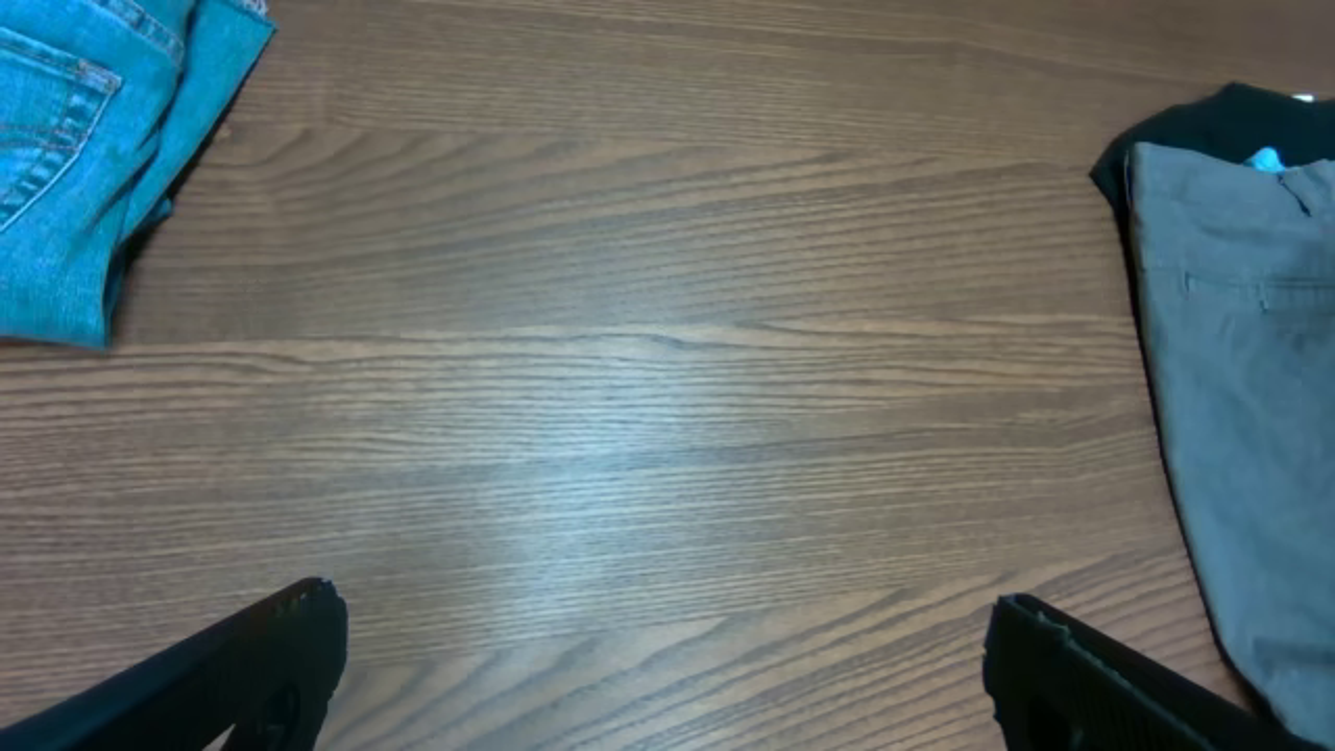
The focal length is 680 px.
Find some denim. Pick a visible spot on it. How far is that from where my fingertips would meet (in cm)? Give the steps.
Where the fingertips would meet: at (662, 616), depth ≈ 9.5 cm
Denim: at (1235, 222), depth ≈ 51.4 cm
Ahead = object depth - fingertip depth = 51.4 - 9.5 = 41.9 cm
Right of the fingertips ≈ 43.6 cm
Down from the fingertips ≈ -15.3 cm
Distance = √(ahead² + right² + down²) = √(41.9² + 43.6² + (-15.3)²) = 62.4 cm
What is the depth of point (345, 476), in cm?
33.1
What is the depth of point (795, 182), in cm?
44.4
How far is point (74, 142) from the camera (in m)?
0.308
